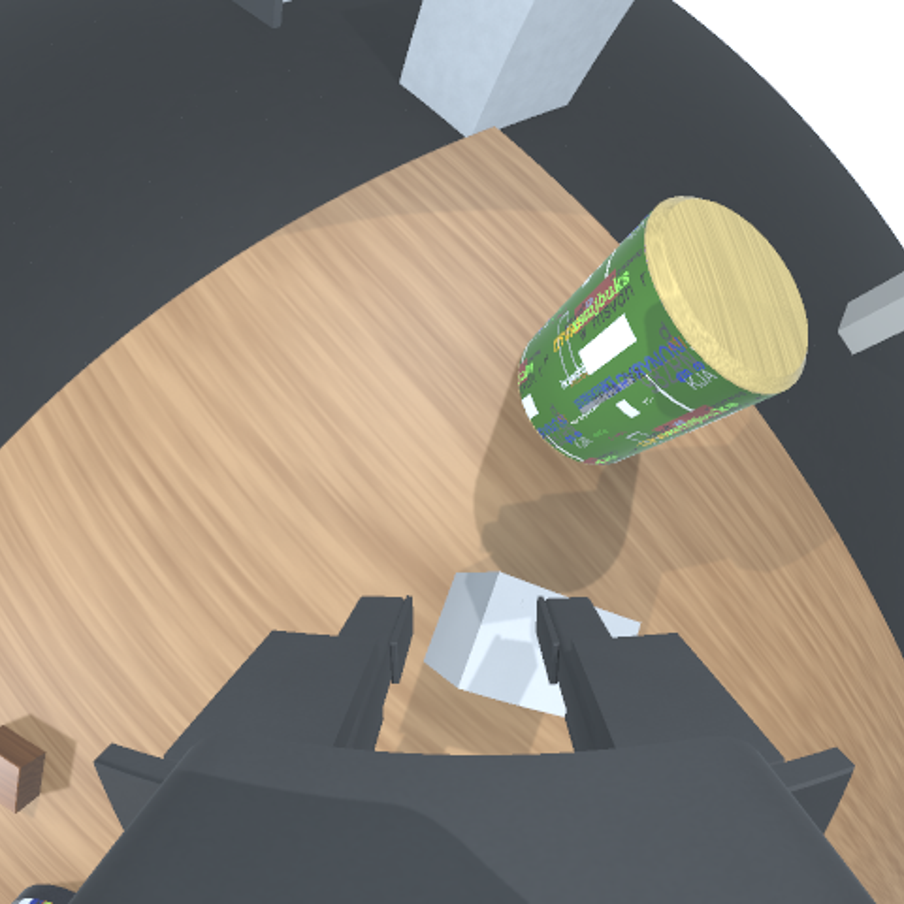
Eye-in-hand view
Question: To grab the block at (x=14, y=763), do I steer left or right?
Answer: In the photo, the block at (x=14, y=763) is found to the left of the gripper.

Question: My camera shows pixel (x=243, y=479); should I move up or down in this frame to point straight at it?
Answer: In the camera picture, the vertical way to aim at pixel (x=243, y=479) is up.

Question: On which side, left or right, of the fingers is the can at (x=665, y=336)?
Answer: To reach the can at (x=665, y=336), the hand has to go right.

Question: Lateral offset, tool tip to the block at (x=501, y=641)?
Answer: The sideways correction needed to align the end effector with the block at (x=501, y=641) is 0.008 m right.

